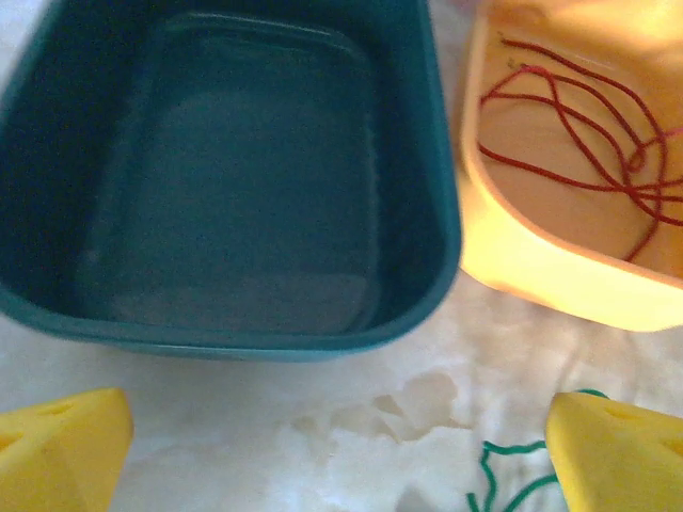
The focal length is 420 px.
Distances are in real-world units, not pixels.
What is the direct line distance between point column 43, row 53 and point column 329, row 82? -> 6.0 in.
What is the direct line distance between point column 265, row 400 and point column 208, row 45? -> 8.5 in.
What is the direct line distance between point column 463, row 166 and point column 607, row 414? -> 4.5 in.
Are the camera and point column 208, row 45 more than 6 in apart? Return a boolean. -> True
Find the distance between point column 265, row 400 and the camera. -> 6.9 in.
What is the depth value of point column 463, row 166? -> 6.7 in.
